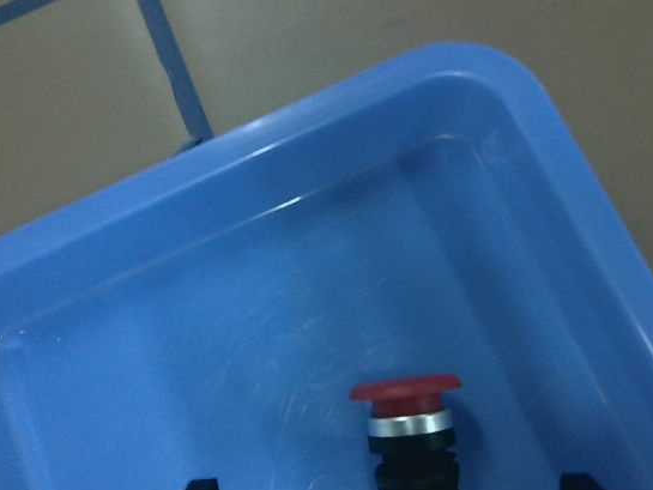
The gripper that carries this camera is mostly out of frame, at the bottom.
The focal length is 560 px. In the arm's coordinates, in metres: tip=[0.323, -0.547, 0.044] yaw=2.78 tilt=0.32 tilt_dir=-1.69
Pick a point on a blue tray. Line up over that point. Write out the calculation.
Blue tray: pixel (255, 157)
Going straight down, the gripper lands at: (386, 479)
Gap right in the picture ≈ -0.044 m
Gap up in the picture ≈ 0.114 m
Picture right, in the arm's axes = (cos(yaw), sin(yaw)) = (cos(2.78), sin(2.78)) = (-0.935, 0.354)
Picture up, in the arm's axes = (-sin(yaw), cos(yaw)) = (-0.354, -0.935)
Move = gap right * picture right + gap up * picture up = -0.044 * (-0.935, 0.354) + 0.114 * (-0.354, -0.935) = (0.001, -0.122) m
Goal = tip + move = (0.323, -0.547) + (0.001, -0.122) = (0.324, -0.669) m
Length of the move = sqrt(0.001^2 + (-0.122)^2) = 0.122 m
Lined up to begin with (within 0.02 m)? 0.122 >= 0.02, so no
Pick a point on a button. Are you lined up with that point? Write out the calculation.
Button: pixel (411, 447)
Going straight down, the gripper lands at: (386, 479)
Gap right in the picture ≈ 0.008 m
Gap up in the picture ≈ 0.010 m
Picture right, in the arm's axes = (cos(yaw), sin(yaw)) = (cos(2.78), sin(2.78)) = (-0.935, 0.354)
Picture up, in the arm's axes = (-sin(yaw), cos(yaw)) = (-0.354, -0.935)
Move = gap right * picture right + gap up * picture up = 0.008 * (-0.935, 0.354) + 0.010 * (-0.354, -0.935) = (-0.011, -0.007) m
Goal = tip + move = (0.323, -0.547) + (-0.011, -0.007) = (0.312, -0.554) m
Length of the move = sqrt((-0.011)^2 + (-0.007)^2) = 0.013 m
Lined up (within 0.02 m)? 0.013 < 0.02, so yes
